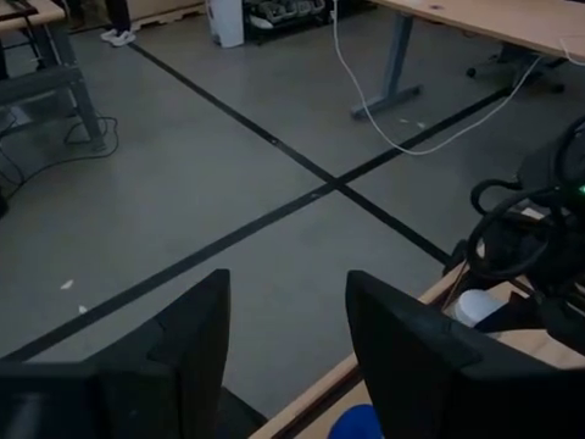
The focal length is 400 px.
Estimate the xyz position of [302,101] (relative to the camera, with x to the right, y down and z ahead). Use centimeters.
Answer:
(7.1, -88.6, 300.0)

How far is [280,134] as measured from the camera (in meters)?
2.657

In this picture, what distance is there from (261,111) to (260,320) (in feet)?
5.725

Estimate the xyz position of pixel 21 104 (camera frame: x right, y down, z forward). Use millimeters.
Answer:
(-1773, -755, 2423)

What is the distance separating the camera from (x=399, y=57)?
2814 millimetres

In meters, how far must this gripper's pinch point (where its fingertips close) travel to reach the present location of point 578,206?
0.369

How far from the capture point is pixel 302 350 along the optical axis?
1524 mm

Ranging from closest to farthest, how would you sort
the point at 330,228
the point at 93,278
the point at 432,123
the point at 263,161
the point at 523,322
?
the point at 523,322
the point at 93,278
the point at 330,228
the point at 263,161
the point at 432,123

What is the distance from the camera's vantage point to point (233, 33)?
3715 mm

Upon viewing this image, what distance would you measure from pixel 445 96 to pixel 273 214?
187.2 centimetres

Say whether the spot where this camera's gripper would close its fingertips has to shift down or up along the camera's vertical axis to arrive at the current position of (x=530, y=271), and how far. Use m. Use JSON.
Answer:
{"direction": "down", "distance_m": 0.034}

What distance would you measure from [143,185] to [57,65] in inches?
33.61

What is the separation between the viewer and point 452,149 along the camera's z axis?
2600 millimetres

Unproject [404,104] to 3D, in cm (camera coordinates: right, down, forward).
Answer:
(82.2, -85.8, 302.4)

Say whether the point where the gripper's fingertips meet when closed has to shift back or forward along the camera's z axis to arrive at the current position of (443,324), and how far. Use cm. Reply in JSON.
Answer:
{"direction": "back", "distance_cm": 3.5}

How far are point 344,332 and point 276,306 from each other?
0.296 meters

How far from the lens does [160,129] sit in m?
2.649

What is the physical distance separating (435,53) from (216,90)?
2.111m

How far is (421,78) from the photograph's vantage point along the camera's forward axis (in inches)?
131.96

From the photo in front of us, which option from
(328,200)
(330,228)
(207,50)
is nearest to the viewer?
(330,228)

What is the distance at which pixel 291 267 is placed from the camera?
1819mm

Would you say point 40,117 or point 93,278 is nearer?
point 93,278

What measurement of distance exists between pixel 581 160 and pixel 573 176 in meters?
0.015

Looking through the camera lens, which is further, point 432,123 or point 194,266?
point 432,123

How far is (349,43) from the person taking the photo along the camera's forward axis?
12.790 ft

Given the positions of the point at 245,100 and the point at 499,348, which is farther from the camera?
the point at 245,100

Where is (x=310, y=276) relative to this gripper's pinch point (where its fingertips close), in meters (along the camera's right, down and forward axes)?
(0.074, 0.235, 1.679)
